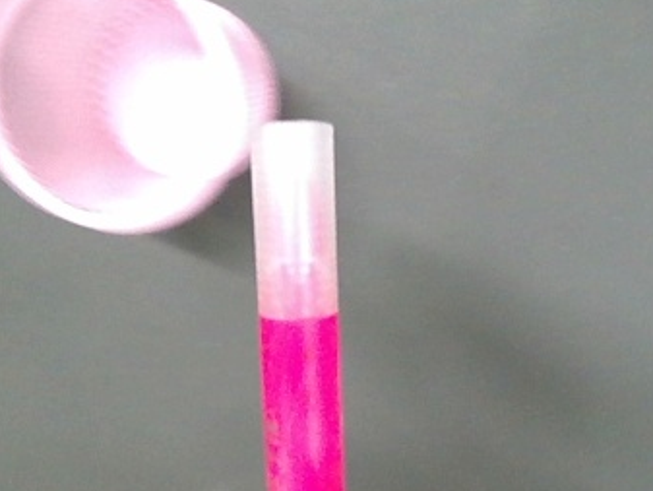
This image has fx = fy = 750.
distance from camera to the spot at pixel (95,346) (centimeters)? 38.4 cm.
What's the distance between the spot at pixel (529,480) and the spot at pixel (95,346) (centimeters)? 23.4 cm.
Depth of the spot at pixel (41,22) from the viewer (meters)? 0.281 m.
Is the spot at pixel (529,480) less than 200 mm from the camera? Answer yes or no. No.
